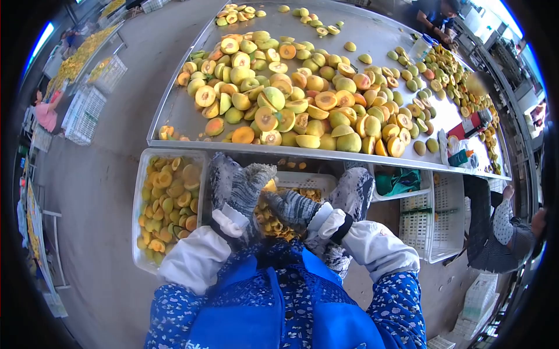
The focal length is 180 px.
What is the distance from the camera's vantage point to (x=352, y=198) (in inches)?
16.25

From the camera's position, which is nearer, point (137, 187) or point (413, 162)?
point (413, 162)

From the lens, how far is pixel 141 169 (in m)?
0.647

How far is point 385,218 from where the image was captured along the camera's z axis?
2.829 feet

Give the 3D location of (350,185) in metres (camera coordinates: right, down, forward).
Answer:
(0.169, 0.043, 0.420)

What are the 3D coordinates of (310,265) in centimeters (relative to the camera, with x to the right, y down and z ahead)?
(4.6, 16.1, 25.9)

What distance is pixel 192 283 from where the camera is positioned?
0.791ft

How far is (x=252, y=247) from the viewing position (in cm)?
47.0

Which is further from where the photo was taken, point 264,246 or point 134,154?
point 134,154

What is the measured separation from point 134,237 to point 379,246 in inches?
36.23

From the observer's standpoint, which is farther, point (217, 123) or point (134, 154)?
point (134, 154)

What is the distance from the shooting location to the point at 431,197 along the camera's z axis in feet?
1.975

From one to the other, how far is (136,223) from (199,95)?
0.631 metres

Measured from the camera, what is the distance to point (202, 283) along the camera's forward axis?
0.851 ft

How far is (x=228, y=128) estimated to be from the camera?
0.523 m

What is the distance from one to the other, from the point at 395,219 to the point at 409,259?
0.775 metres

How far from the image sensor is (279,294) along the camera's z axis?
195 mm

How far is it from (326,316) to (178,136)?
0.611 metres

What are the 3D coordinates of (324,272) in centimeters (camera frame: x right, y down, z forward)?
(7.3, 18.2, 26.7)

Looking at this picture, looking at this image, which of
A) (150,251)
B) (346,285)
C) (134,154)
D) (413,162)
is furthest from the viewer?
(134,154)

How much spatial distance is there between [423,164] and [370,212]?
48.8 centimetres

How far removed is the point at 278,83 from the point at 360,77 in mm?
280

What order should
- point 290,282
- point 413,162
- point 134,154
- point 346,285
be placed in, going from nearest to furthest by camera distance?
point 290,282, point 413,162, point 346,285, point 134,154
